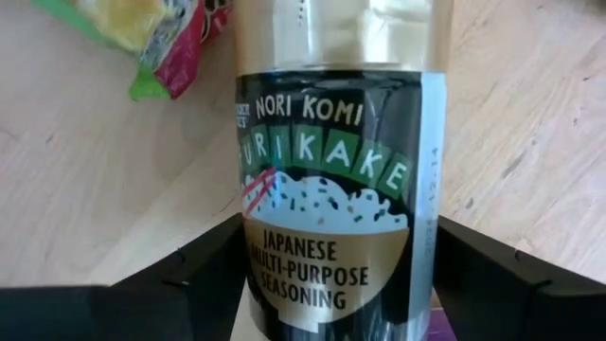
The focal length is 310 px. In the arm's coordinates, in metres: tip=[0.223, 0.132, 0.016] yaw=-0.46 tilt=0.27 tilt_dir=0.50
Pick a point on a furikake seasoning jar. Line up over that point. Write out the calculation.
Furikake seasoning jar: pixel (333, 180)
Spot straight below the gripper: (333, 224)
Offset right in the image ≈ -0.010 m
Offset up in the image ≈ 0.023 m
Image right, in the arm's axes = (cos(yaw), sin(yaw)) = (cos(-0.46), sin(-0.46)) = (0.896, -0.444)
Image up, in the arm's axes = (-sin(yaw), cos(yaw)) = (0.444, 0.896)
Move = offset right × image right + offset up × image up = -0.010 × (0.896, -0.444) + 0.023 × (0.444, 0.896) = (0.001, 0.025) m
Goal = tip + move = (0.223, 0.132) + (0.001, 0.025) = (0.224, 0.157) m
Length of the move = √(0.001² + 0.025²) = 0.025 m
Lined up before the move (within 0.02 m)? 0.025 ≥ 0.02, so no
